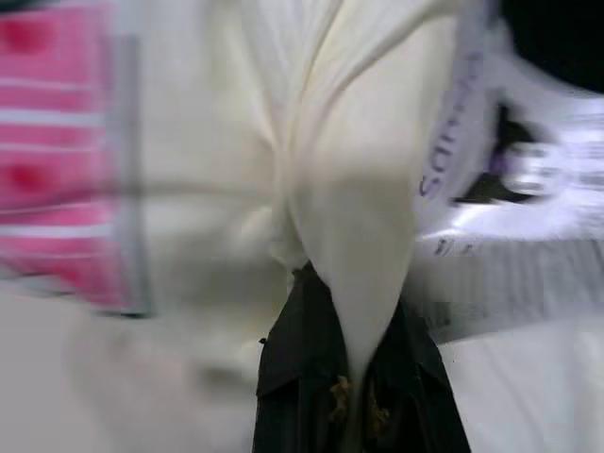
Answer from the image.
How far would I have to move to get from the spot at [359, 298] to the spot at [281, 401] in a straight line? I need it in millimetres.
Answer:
22mm.
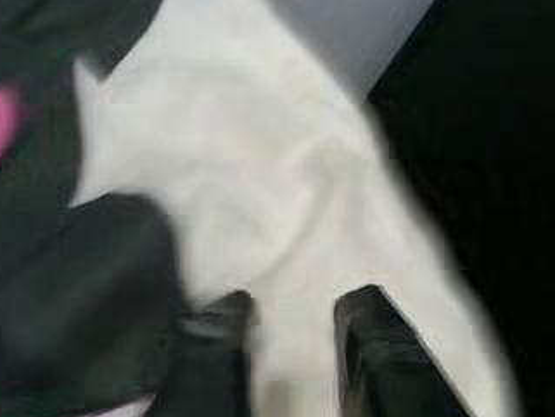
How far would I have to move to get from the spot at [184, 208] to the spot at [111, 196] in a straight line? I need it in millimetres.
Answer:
16mm.
